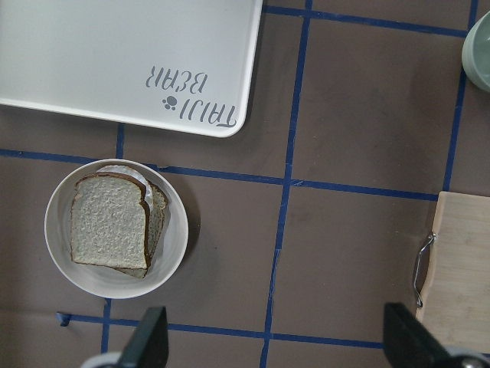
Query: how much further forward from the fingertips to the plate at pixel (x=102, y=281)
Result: 34.2 centimeters.
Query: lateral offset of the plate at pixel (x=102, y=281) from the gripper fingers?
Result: 22.1 centimeters left.
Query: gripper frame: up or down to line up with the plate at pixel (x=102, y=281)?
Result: Down.
